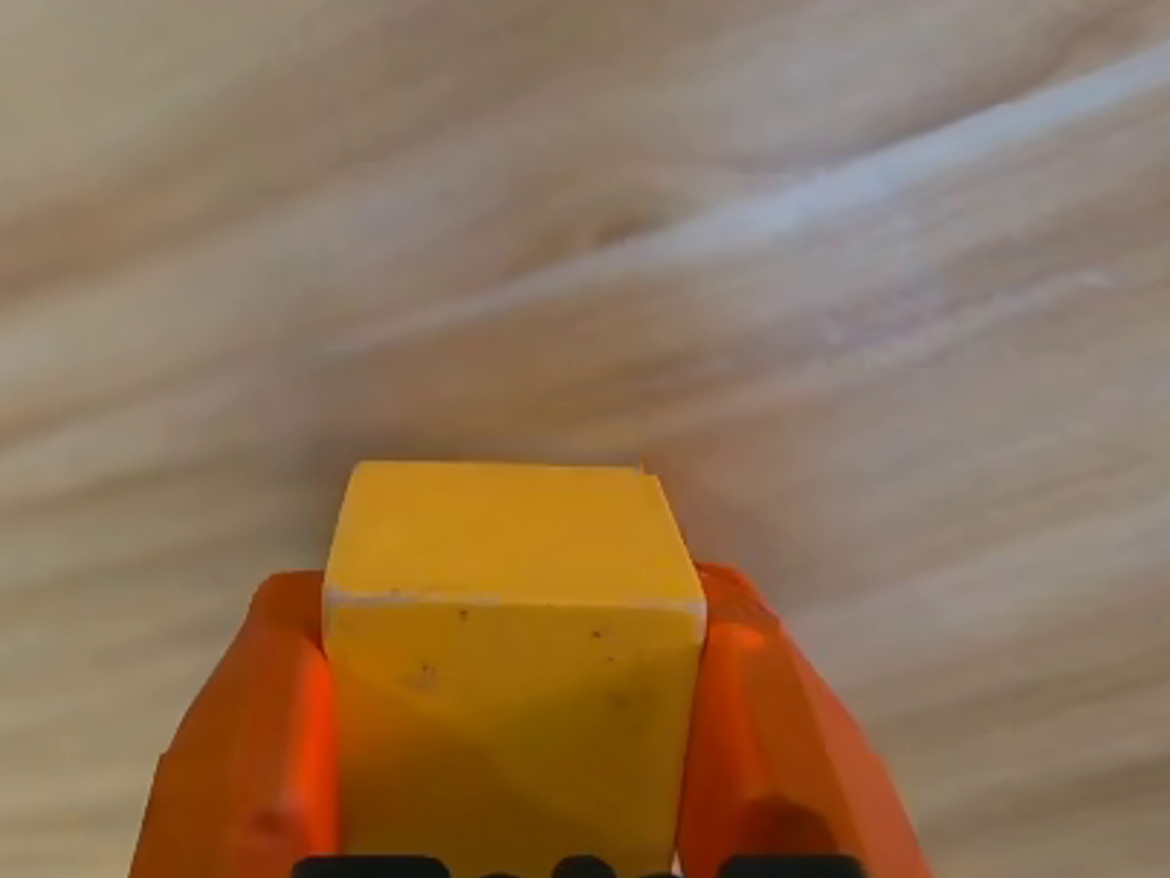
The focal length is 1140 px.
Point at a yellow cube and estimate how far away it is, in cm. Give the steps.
Location: (516, 607)
Endpoints: (335, 673), (694, 681)
Apparent size = √((694 - 335)² + (681 - 673)²) = 359 px
True size ≈ 3.8 cm
Distance from the camera = focal length × true size / apparent size = 1140 × 3.8 / 359 = 12.1 cm
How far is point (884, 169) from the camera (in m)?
0.131
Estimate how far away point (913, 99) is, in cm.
12.7
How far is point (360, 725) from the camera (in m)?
0.124
